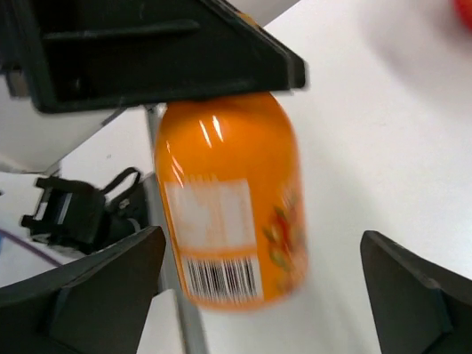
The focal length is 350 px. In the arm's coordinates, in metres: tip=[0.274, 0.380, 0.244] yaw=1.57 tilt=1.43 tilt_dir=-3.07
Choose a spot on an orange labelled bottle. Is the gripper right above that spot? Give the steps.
Orange labelled bottle: pixel (228, 171)
Where the gripper would land: (262, 239)
Error right in the picture ≈ 0.000 m
Error up in the picture ≈ 0.018 m
Picture right, in the arm's axes = (cos(yaw), sin(yaw)) = (cos(1.57), sin(1.57)) = (0.001, 1.000)
Picture up, in the arm's axes = (-sin(yaw), cos(yaw)) = (-1.000, 0.001)
Move = error right · picture right + error up · picture up = 0.000 · (0.001, 1.000) + 0.018 · (-1.000, 0.001) = (-0.018, 0.000) m
Target = tip + move = (0.274, 0.380) + (-0.018, 0.000) = (0.256, 0.380) m
Distance to move = √((-0.018)² + 0.000²) = 0.018 m
Lined up (within 0.02 m)? 0.018 < 0.02, so yes
